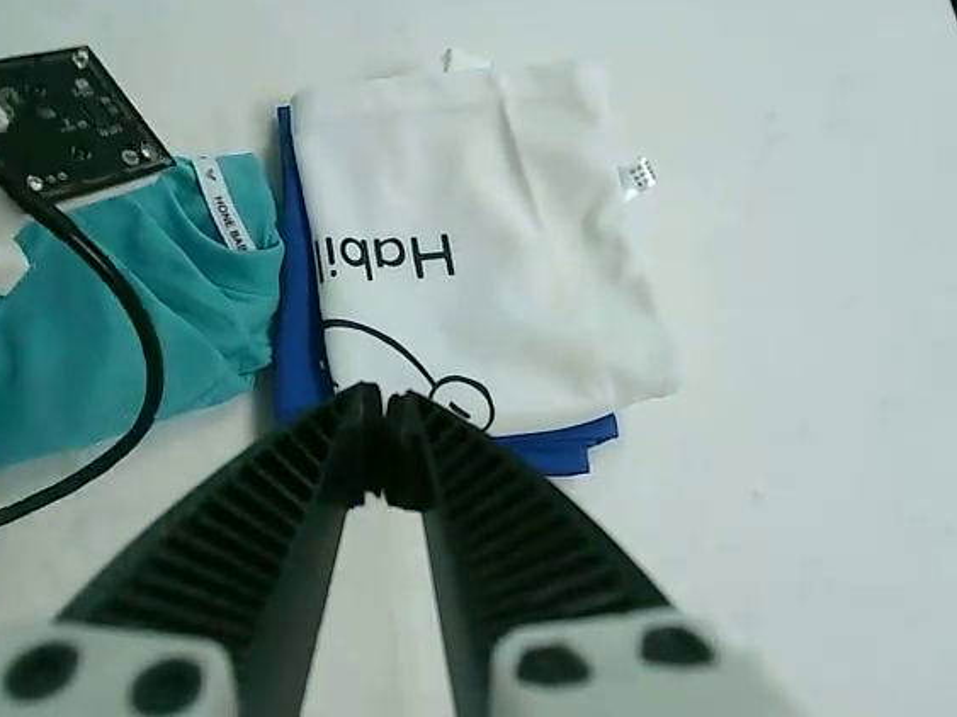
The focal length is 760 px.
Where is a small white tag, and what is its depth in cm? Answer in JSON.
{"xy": [216, 194], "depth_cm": 31.3}
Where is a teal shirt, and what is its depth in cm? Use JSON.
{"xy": [43, 359], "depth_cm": 28.0}
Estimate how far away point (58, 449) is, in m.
0.284
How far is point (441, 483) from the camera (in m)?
0.112
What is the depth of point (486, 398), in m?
0.306
